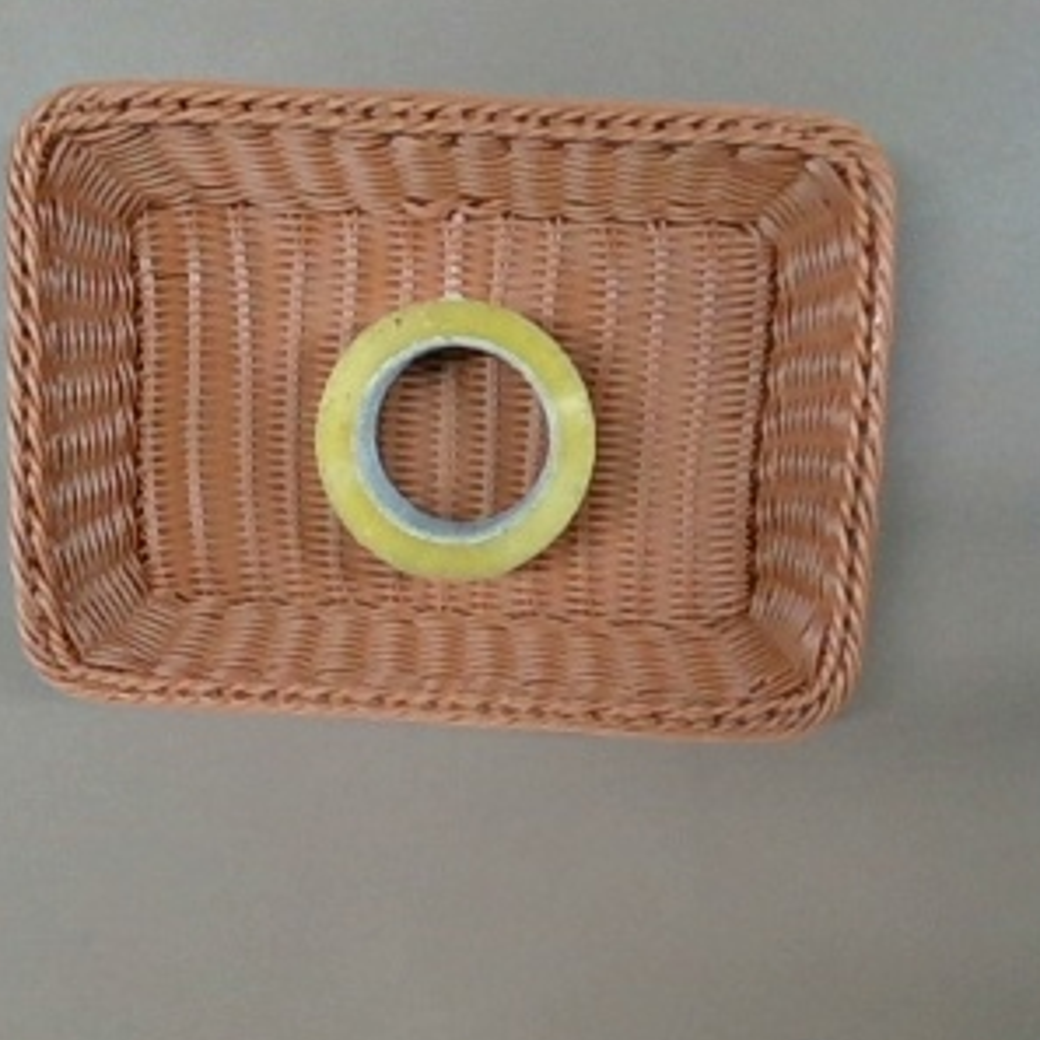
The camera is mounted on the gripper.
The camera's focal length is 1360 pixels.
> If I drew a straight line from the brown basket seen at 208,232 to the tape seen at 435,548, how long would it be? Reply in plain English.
Estimated: 0.170m.
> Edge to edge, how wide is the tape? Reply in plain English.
Probably around 0.112m.
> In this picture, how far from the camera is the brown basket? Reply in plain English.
Roughly 0.583m from the viewpoint.
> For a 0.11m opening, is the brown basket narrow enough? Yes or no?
No
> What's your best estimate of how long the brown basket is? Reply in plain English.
It's about 0.343m long.
